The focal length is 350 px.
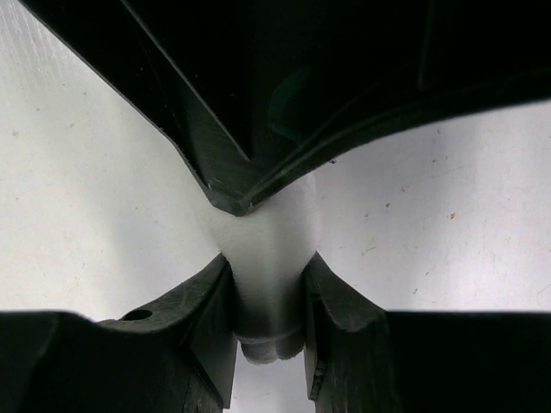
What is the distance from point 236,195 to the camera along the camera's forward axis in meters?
0.096

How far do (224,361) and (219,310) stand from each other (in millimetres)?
17

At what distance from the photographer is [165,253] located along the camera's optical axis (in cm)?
15.3

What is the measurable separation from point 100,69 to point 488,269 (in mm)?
178

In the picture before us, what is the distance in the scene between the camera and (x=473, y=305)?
0.172 m

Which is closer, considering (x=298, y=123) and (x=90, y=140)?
(x=298, y=123)

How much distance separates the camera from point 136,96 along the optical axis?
0.247ft

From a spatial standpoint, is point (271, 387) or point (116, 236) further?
point (271, 387)

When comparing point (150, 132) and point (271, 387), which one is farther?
point (271, 387)

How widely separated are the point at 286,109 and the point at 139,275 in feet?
0.396

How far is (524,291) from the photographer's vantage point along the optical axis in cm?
17.2

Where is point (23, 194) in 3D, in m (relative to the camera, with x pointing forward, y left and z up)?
(0.141, 0.100, 0.005)

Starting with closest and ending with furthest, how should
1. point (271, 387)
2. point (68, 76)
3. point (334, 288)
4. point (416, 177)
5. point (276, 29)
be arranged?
point (276, 29)
point (334, 288)
point (68, 76)
point (416, 177)
point (271, 387)

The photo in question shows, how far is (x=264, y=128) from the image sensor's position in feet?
0.229

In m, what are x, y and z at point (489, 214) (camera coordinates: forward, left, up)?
(0.158, -0.098, -0.004)

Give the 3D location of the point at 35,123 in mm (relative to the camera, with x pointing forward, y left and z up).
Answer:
(133, 91, 31)

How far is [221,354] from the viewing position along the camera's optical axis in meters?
0.093

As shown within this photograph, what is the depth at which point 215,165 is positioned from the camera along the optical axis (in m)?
0.091

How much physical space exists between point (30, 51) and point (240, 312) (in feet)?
0.387

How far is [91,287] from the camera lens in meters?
0.155

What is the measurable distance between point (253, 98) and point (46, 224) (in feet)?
0.408

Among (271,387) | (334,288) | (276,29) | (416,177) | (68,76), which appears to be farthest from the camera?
(271,387)
